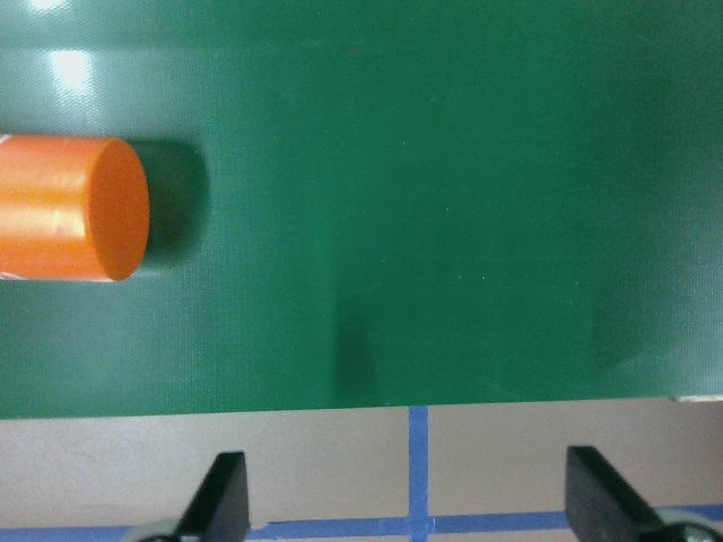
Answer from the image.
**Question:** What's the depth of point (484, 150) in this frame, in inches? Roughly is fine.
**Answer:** 7 in or so.

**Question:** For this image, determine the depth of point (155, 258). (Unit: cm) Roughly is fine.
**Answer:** 19 cm or so.

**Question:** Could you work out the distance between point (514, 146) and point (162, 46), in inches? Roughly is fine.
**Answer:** They're about 5 in apart.

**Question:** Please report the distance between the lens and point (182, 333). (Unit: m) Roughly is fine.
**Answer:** Somewhere near 0.19 m.

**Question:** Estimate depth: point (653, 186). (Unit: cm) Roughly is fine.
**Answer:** Around 19 cm.

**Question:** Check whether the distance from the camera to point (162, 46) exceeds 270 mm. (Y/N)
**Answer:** N

